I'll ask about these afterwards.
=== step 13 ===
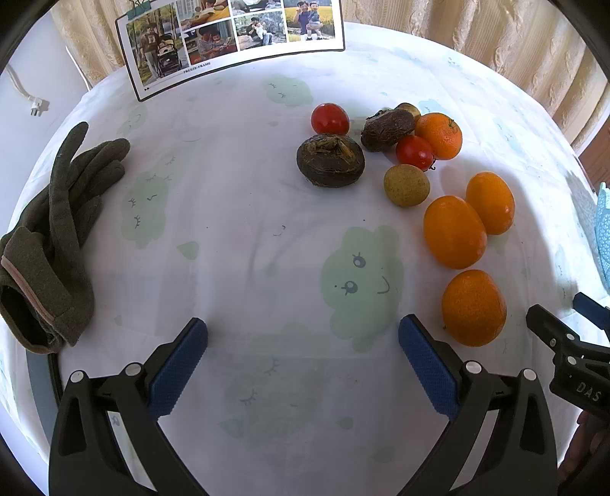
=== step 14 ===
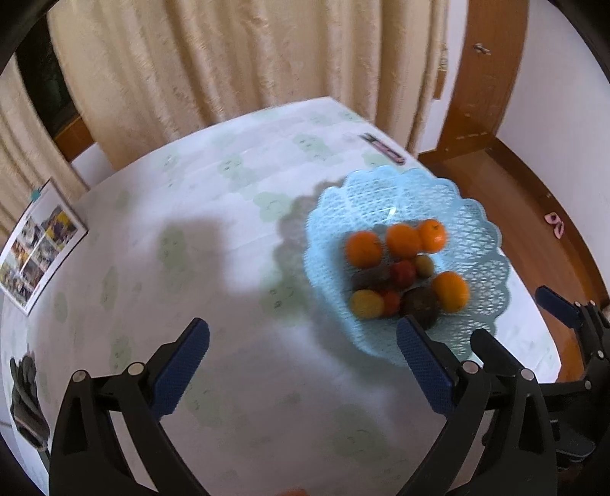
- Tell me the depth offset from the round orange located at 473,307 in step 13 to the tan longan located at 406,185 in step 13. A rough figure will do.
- 37 millimetres
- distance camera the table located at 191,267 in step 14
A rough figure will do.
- 258 millimetres
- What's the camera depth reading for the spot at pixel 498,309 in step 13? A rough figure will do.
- 81 millimetres
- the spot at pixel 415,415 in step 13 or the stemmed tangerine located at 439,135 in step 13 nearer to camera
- the spot at pixel 415,415 in step 13
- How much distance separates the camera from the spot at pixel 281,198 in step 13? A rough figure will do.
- 139 millimetres
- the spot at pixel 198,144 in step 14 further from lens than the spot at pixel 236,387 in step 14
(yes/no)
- yes
